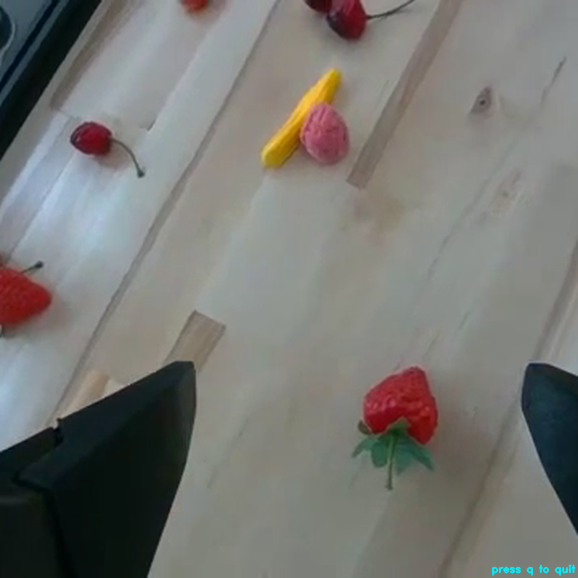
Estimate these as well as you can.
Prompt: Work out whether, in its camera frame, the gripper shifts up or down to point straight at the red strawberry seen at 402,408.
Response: down

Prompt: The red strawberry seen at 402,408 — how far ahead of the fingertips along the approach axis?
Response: 8.7cm

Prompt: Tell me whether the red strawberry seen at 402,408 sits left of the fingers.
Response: no

